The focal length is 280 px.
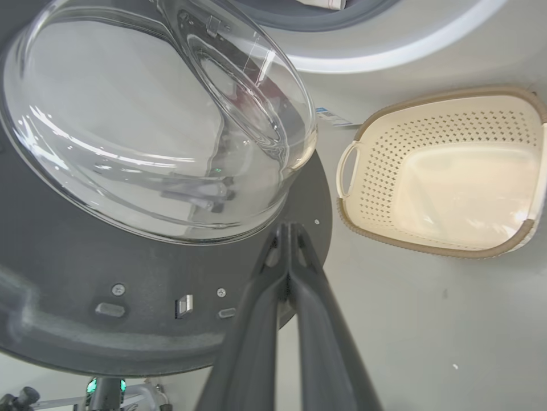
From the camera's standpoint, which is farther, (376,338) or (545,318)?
(376,338)

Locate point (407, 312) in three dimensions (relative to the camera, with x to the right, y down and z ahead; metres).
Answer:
(0.217, 0.174, 0.451)

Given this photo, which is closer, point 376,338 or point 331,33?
point 331,33

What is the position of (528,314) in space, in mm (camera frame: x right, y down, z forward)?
(322, 138, 340)

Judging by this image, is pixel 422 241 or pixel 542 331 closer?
pixel 542 331

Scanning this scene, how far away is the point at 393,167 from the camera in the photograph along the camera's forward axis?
0.49 meters

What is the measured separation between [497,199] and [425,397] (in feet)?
0.99

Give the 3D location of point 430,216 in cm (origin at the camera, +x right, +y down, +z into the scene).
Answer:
(26.1, 1.8, 46.3)

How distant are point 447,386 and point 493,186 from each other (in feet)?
0.95

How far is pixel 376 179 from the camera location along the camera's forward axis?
1.615 ft

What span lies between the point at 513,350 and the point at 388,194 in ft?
0.93

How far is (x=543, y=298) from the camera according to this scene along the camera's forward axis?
33.3 cm

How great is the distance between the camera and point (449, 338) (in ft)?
1.30

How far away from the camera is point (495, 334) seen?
14.14 inches

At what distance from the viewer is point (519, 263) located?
1.190ft

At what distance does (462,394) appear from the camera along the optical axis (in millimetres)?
362

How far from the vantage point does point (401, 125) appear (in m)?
0.43

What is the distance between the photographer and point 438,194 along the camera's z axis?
0.46 meters

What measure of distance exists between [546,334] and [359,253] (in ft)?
0.94

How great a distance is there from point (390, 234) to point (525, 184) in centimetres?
20.2

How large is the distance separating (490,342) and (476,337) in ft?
0.06
